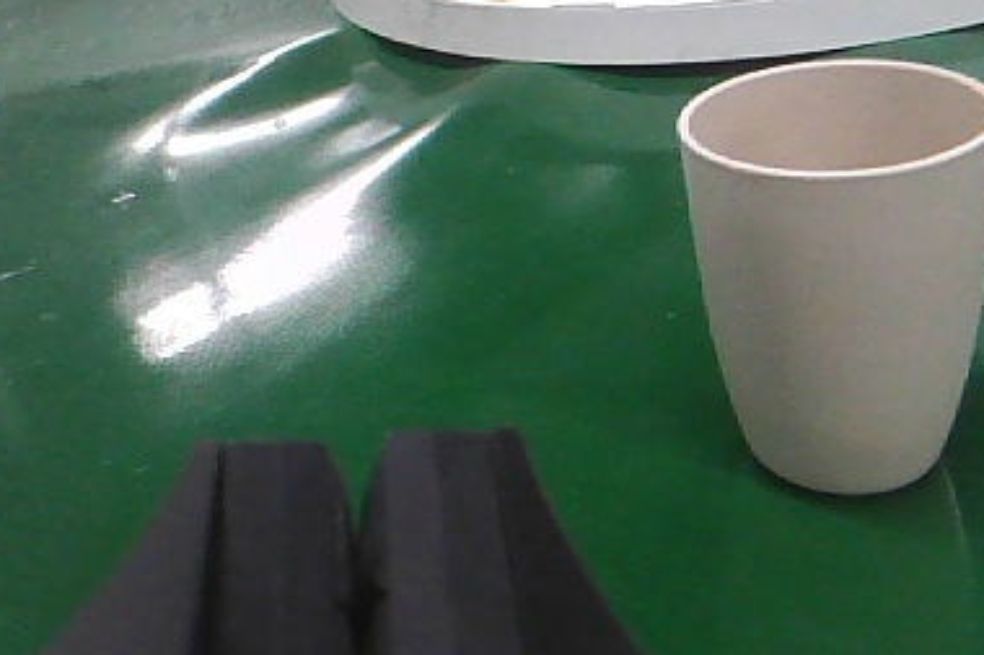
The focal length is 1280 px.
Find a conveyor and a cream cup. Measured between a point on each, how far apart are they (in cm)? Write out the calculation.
Conveyor: at (73, 239), depth ≈ 59.2 cm
Cream cup: at (840, 278), depth ≈ 30.7 cm
Gap across the image ≈ 24.6 cm
Depth gap = 59.2 - 30.7 = 28.5 cm
Total distance = sqrt(gap across the image^2 + depth gap^2) = sqrt(24.6^2 + 28.5^2) = 37.6 cm
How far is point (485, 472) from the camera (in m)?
0.11
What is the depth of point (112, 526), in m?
0.39
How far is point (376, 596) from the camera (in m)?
0.09
